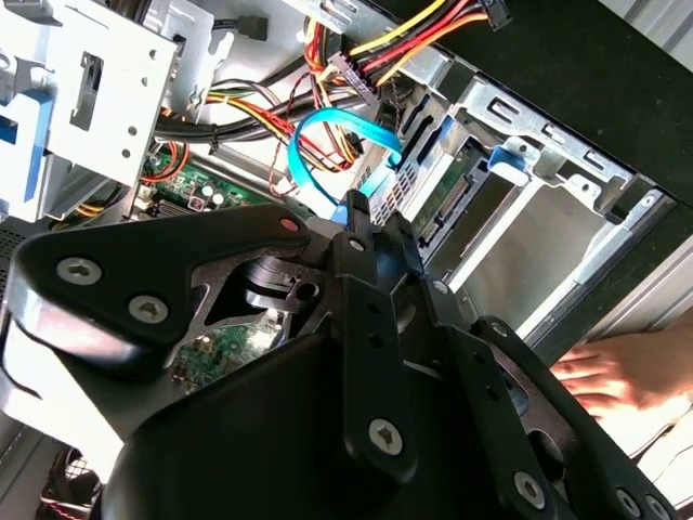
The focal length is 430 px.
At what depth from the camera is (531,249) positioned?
0.883 ft

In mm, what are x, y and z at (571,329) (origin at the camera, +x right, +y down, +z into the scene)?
(110, 35, 208)

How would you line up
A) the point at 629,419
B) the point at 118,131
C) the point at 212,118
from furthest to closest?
the point at 629,419 → the point at 212,118 → the point at 118,131

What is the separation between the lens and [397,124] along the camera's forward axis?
11.15 inches

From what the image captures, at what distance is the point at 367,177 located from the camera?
0.278m

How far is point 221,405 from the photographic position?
66 mm

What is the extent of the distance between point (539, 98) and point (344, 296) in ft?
0.362

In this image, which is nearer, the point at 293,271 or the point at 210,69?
the point at 293,271

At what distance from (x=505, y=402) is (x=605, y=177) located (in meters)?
0.131

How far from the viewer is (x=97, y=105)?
158mm

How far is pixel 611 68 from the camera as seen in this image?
0.146m

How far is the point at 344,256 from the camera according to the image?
11.5cm

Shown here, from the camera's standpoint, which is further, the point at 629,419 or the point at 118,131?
the point at 629,419

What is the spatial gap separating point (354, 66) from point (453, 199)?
0.259 ft

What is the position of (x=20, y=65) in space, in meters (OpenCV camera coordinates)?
(-0.114, -0.067, 0.149)

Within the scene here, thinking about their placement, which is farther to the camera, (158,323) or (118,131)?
(118,131)

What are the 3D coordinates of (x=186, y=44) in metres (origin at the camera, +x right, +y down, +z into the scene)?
(-0.090, -0.121, 0.241)

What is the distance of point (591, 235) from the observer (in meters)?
0.204

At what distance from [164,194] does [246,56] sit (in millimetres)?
121

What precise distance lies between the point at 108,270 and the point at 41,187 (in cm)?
13.9

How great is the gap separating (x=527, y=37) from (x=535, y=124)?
3.2 centimetres

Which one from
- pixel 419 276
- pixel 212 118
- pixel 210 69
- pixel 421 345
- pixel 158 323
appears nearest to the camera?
pixel 158 323

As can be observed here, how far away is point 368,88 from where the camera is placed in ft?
0.491
